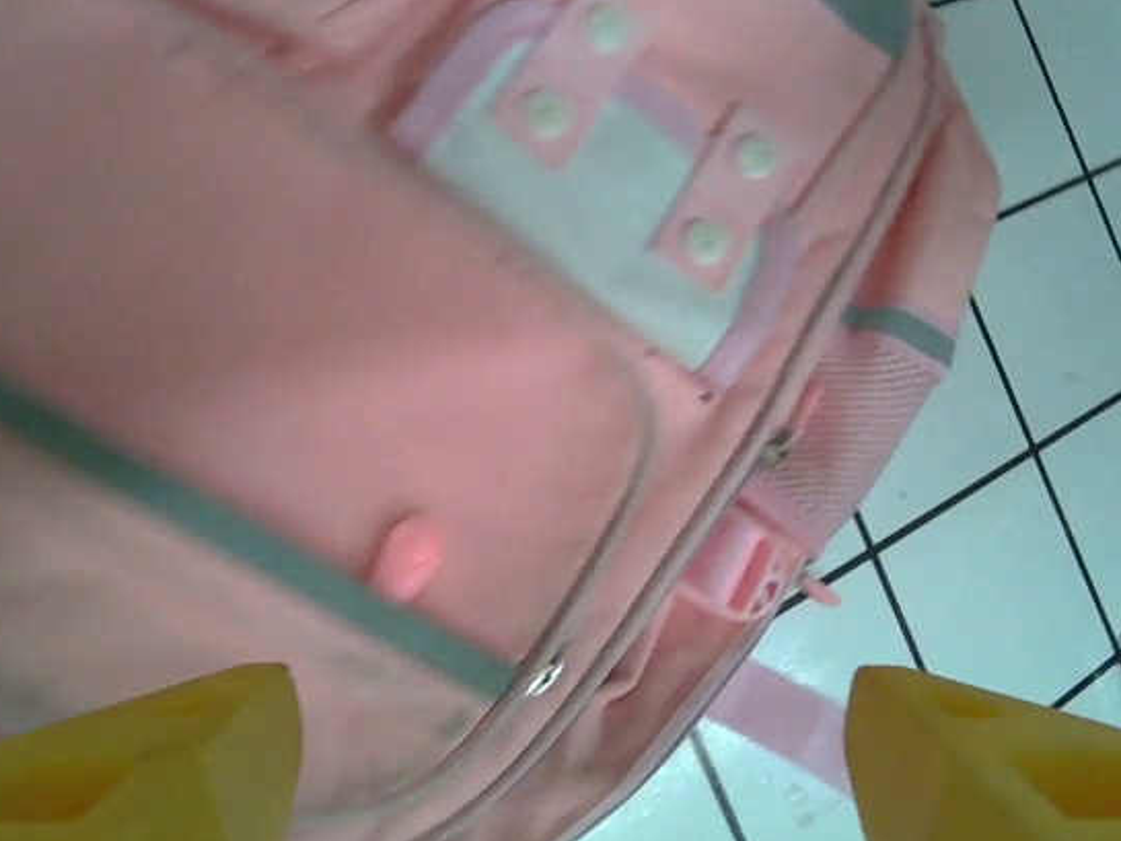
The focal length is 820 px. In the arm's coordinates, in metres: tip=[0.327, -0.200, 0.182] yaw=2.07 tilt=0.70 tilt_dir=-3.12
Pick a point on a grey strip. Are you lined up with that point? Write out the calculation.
Grey strip: at (157, 492)
Spot straight below the gripper: (402, 617)
Error right in the picture ≈ -0.055 m
Error up in the picture ≈ 0.029 m
Picture right, in the arm's axes = (cos(yaw), sin(yaw)) = (cos(2.07), sin(2.07)) = (-0.479, 0.878)
Picture up, in the arm's axes = (-sin(yaw), cos(yaw)) = (-0.878, -0.479)
Move = error right × picture right + error up × picture up = -0.055 × (-0.479, 0.878) + 0.029 × (-0.878, -0.479) = (0.001, -0.062) m
Goal = tip + move = (0.327, -0.200) + (0.001, -0.062) = (0.328, -0.262) m
Length of the move = √(0.001² + (-0.062)²) = 0.062 m
Lined up (within 0.02 m)? 0.062 ≥ 0.02, so no
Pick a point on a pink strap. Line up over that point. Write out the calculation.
Pink strap: at (788, 718)
Spot straight below the gripper: (402, 617)
Error right in the picture ≈ 0.155 m
Error up in the picture ≈ -0.047 m
Picture right, in the arm's axes = (cos(yaw), sin(yaw)) = (cos(2.07), sin(2.07)) = (-0.479, 0.878)
Picture up, in the arm's axes = (-sin(yaw), cos(yaw)) = (-0.878, -0.479)
Move = error right × picture right + error up × picture up = 0.155 × (-0.479, 0.878) + (-0.047) × (-0.878, -0.479) = (-0.033, 0.159) m
Goal = tip + move = (0.327, -0.200) + (-0.033, 0.159) = (0.294, -0.041) m
Length of the move = √((-0.033)² + 0.159²) = 0.162 m
Already lined up (within 0.02 m)? 0.162 ≥ 0.02, so no
